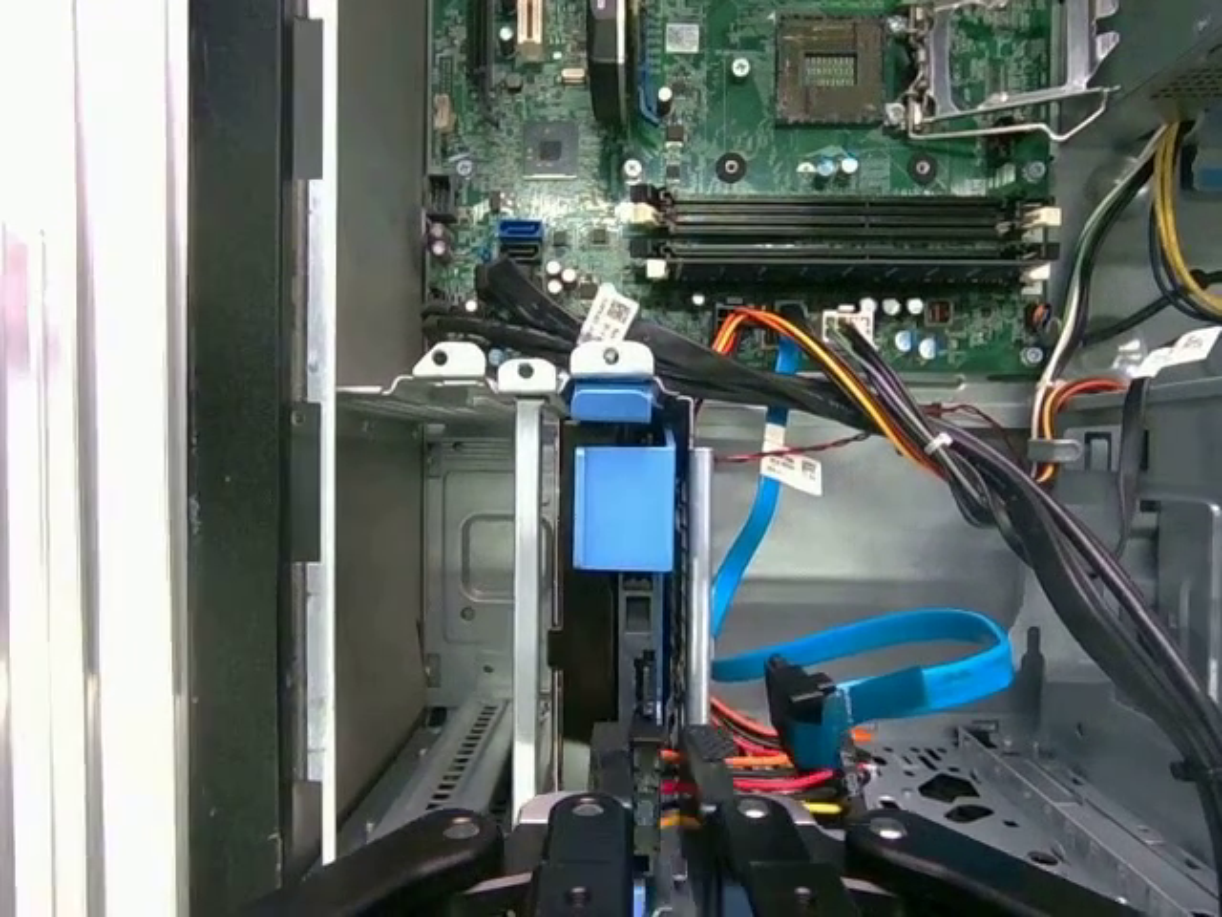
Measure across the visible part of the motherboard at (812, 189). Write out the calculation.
Physical size ≈ 24.1 cm
Endpoints: (430, 189), (1049, 189)
Apparent size = 1049 − 430 = 619 px
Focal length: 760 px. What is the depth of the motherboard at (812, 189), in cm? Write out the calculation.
Distance from the camera = focal length × physical size / apparent size = 760 × 24.1 / 619 = 29.6 cm
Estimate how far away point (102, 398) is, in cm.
32.5
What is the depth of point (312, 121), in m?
0.15
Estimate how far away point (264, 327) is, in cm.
14.4
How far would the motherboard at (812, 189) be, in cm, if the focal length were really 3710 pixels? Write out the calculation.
Distance from the camera = focal length × physical size / apparent size = 3710 × 24.1 / 619 = 144.4 cm
